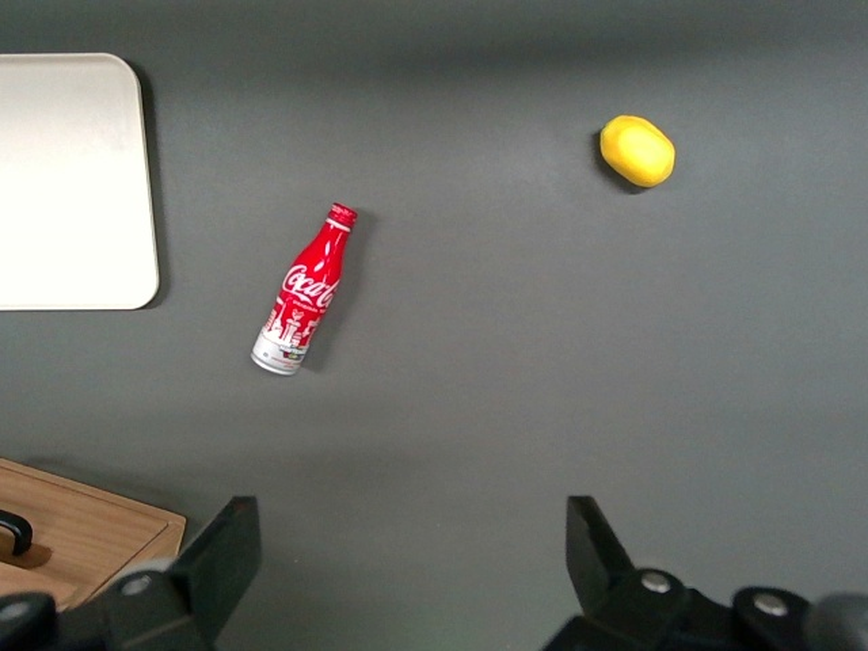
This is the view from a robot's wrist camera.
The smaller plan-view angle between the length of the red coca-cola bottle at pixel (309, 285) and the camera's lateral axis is 61 degrees.
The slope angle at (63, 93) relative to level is 0 degrees.
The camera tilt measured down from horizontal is 79 degrees.
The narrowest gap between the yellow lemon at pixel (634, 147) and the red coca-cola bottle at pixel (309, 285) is 25 centimetres.
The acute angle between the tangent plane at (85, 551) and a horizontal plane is 88 degrees.
